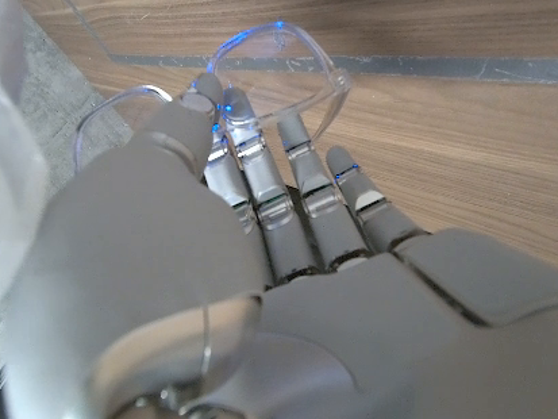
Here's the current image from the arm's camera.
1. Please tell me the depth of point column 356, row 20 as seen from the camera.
Estimated at 270 mm.
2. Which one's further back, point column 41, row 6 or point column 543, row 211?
That's point column 41, row 6.
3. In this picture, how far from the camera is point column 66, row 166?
Point column 66, row 166 sits about 668 mm away.
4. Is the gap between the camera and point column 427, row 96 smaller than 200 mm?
No
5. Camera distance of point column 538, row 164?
Its depth is about 298 mm.
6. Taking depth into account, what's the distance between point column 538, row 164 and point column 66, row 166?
~829 mm
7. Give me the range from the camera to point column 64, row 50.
Point column 64, row 50 sits about 638 mm away.
